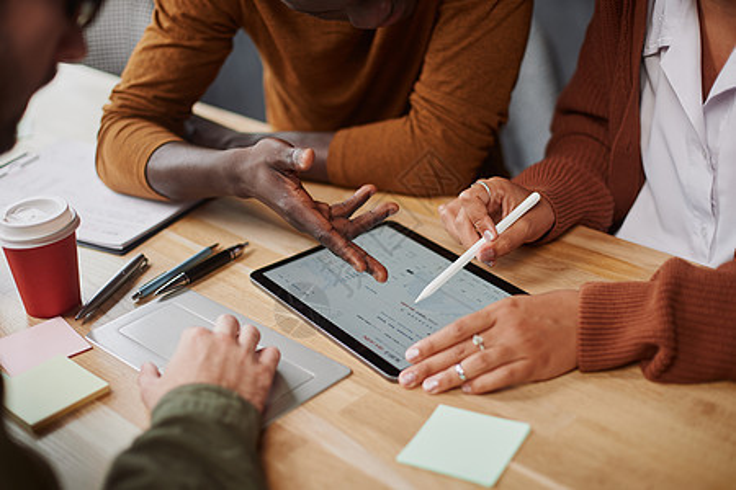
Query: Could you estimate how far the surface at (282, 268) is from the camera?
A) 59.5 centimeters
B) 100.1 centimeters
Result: B
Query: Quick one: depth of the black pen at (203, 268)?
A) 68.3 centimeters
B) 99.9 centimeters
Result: B
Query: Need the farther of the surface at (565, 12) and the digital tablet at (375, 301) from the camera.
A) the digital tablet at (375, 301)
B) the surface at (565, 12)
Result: B
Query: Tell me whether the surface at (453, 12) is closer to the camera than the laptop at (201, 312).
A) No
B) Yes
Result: A
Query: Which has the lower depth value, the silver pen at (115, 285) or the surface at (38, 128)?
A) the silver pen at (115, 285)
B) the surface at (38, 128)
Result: A
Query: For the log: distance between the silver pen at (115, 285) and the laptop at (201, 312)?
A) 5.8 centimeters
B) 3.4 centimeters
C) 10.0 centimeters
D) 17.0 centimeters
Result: C
